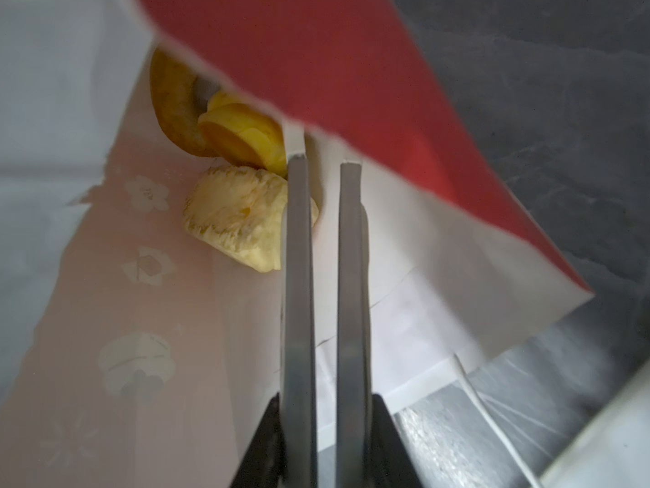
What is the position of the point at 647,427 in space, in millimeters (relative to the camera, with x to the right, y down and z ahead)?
(118, 63, 114)

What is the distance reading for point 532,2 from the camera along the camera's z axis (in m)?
0.149

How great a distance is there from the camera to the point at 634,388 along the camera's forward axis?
116mm

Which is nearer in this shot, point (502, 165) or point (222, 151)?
point (502, 165)

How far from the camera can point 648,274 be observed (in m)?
0.119

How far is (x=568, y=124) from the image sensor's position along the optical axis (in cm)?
13.7

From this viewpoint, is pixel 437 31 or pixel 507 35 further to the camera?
pixel 437 31

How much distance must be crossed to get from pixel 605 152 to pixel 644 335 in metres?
0.070

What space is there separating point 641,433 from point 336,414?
0.124m

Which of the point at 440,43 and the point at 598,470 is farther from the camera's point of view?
the point at 440,43

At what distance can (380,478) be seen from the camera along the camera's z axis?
2.54 inches

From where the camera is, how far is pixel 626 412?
117mm

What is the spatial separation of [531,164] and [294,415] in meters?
0.146

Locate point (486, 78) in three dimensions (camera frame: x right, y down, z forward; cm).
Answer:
(8.4, -8.1, 15.9)

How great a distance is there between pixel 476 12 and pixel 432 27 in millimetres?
24

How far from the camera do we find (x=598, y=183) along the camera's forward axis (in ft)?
0.425

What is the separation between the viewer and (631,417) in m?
0.117
